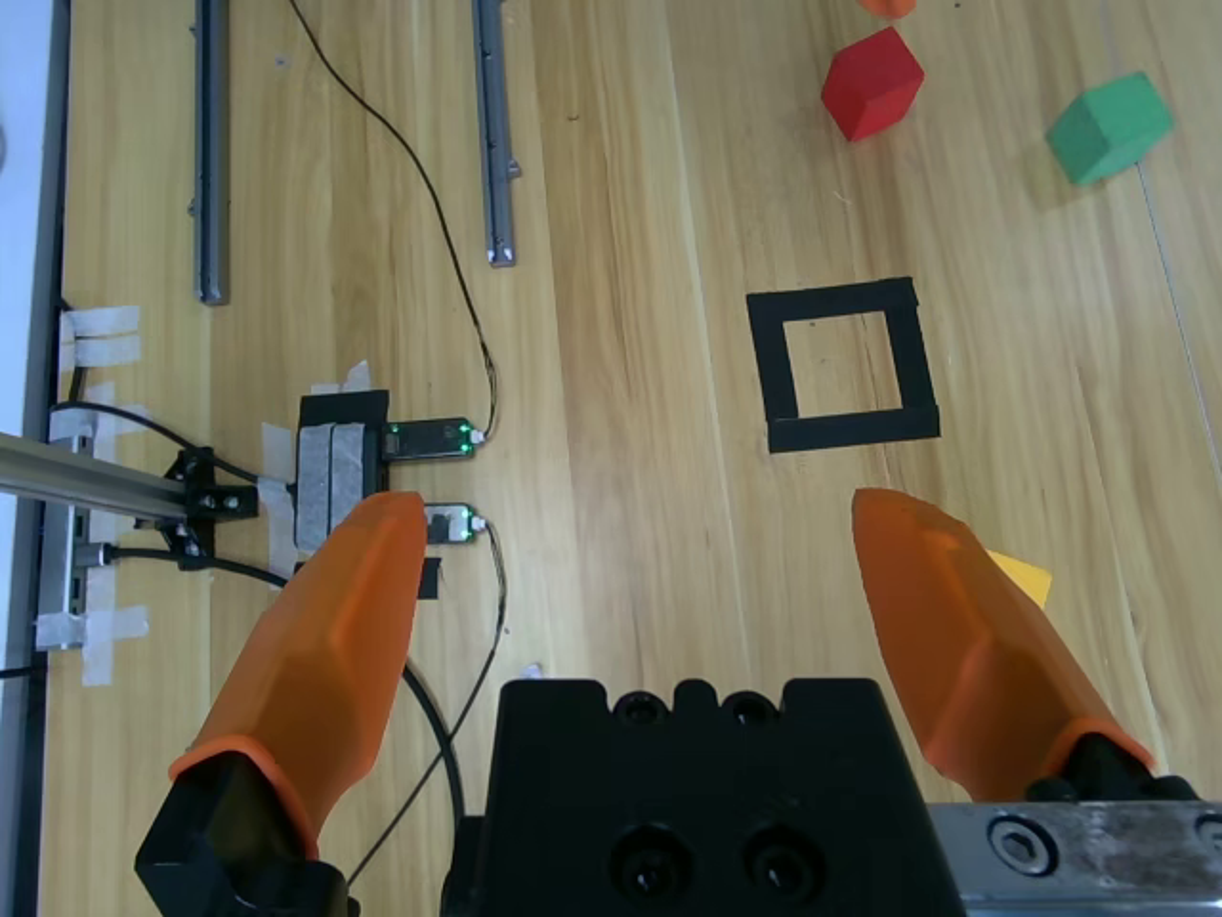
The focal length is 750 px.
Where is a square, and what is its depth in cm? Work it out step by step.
Location: (831, 302)
Opposite edges: (758, 375), (927, 356)
Size in pixels = sqrt((927 - 758)**2 + (375 - 356)**2) = 170 px
True size ~ 10.3 cm
Distance from the camera = focal length * true size / size in pixels = 750 * 10.3 / 170 = 45.4 cm
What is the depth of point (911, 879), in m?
0.06
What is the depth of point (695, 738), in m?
0.08
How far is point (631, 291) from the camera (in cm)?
47.0
